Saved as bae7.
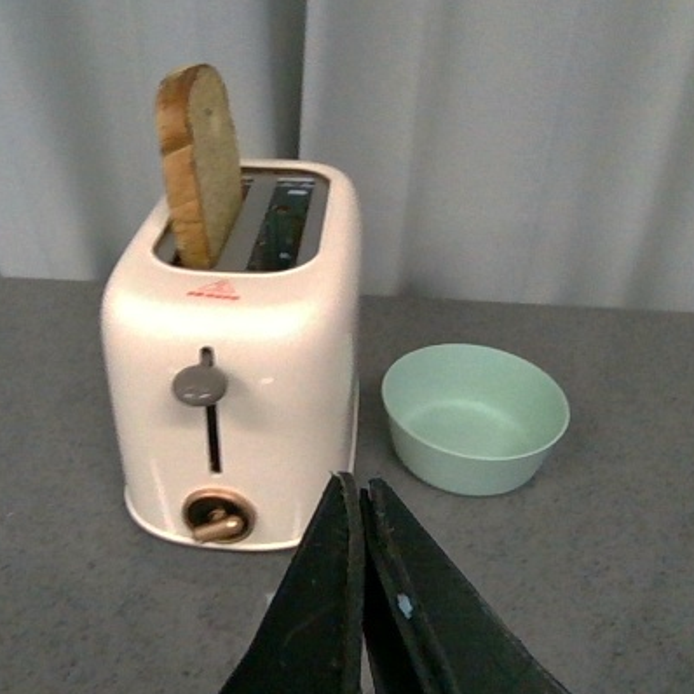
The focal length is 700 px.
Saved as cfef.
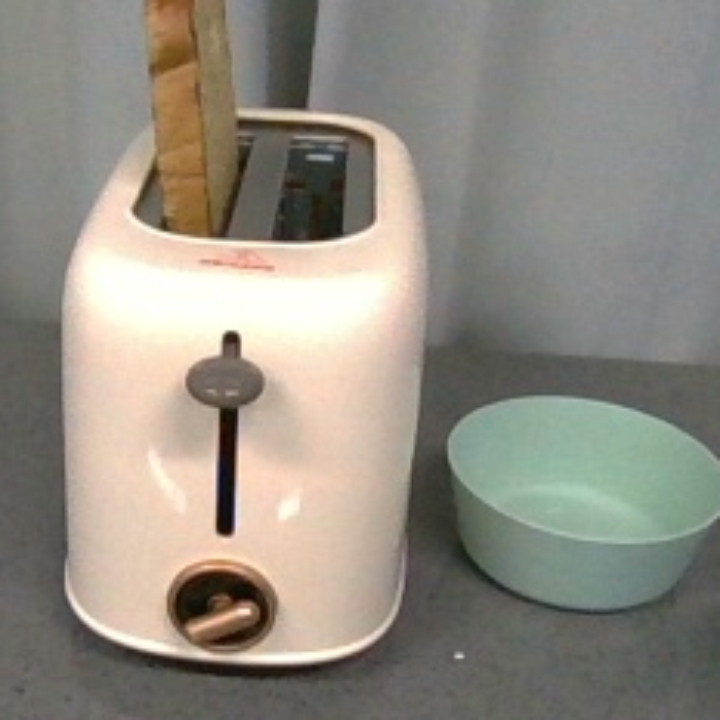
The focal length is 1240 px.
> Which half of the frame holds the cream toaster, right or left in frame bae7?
Left.
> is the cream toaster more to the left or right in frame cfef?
Left.
